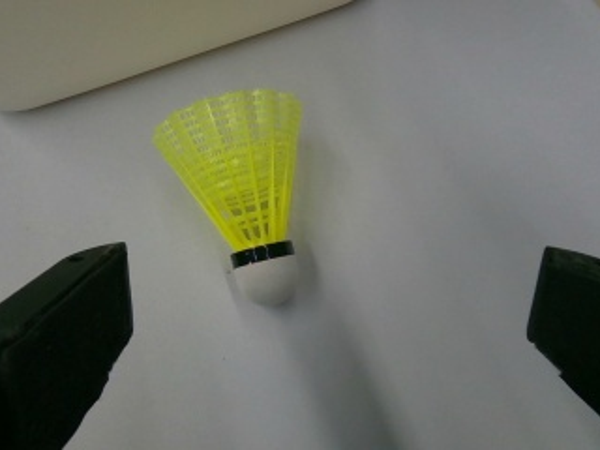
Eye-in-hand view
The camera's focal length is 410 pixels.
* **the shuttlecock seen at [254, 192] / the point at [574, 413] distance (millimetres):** 150
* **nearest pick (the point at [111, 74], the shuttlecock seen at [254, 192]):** shuttlecock seen at [254, 192]
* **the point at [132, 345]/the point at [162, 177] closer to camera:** point at [132, 345]
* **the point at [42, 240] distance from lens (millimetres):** 193
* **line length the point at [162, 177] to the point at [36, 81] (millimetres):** 77
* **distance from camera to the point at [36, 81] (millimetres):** 197
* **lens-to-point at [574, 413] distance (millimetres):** 159
